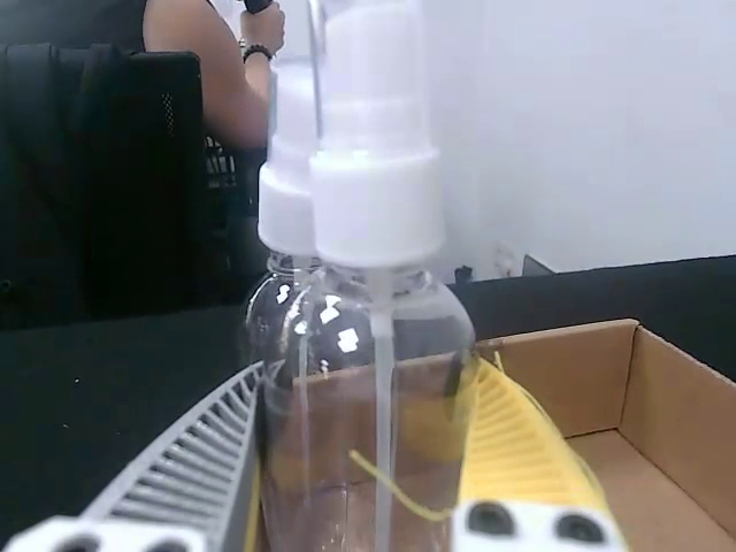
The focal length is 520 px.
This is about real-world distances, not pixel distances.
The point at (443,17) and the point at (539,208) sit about 0.68 meters from each other.
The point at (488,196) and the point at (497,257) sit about 0.18 meters from each other.
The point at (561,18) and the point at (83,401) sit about 1.20 meters from each other.
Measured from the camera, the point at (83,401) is 0.27 meters away.
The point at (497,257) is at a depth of 1.57 meters.
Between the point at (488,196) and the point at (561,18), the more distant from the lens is the point at (488,196).
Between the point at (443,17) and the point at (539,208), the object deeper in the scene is the point at (443,17).
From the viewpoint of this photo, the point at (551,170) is 1.24 meters away.
